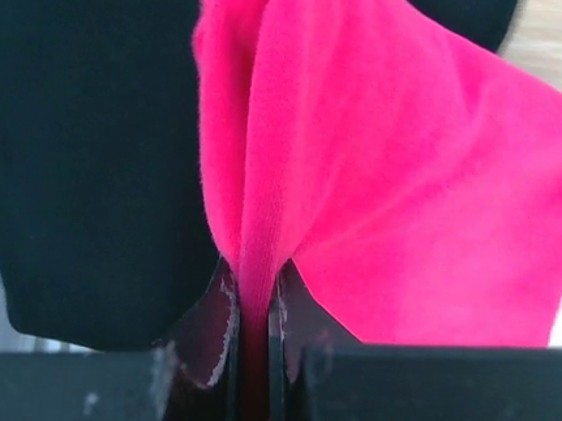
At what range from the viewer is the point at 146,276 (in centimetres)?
28.1

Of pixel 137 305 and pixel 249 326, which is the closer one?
pixel 249 326

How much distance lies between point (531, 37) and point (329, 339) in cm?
27.7

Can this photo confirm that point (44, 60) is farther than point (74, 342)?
No

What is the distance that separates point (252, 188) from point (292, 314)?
0.036 metres

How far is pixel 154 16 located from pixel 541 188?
20.5 cm

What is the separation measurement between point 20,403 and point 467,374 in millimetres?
28

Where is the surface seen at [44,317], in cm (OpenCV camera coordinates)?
(-14.0, 6.3, 30.1)

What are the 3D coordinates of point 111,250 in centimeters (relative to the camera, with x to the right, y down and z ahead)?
(-9.4, 2.2, 28.2)

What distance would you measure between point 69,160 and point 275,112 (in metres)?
0.188

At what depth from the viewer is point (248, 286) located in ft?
0.381

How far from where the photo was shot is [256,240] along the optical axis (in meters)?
0.119

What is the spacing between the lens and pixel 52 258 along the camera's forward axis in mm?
290

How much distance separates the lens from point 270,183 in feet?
0.401

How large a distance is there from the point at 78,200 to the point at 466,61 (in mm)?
208

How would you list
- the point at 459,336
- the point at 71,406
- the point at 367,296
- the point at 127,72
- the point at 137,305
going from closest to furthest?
the point at 71,406
the point at 367,296
the point at 459,336
the point at 127,72
the point at 137,305

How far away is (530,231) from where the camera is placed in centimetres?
24.4

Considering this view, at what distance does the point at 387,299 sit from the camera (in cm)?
22.2

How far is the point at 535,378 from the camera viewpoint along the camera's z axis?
0.033 meters

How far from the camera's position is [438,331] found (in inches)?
9.29

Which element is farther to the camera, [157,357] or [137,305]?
[137,305]

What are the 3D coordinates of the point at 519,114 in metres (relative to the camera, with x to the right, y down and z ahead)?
(0.104, -0.042, 0.223)

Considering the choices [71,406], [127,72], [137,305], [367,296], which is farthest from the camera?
[137,305]
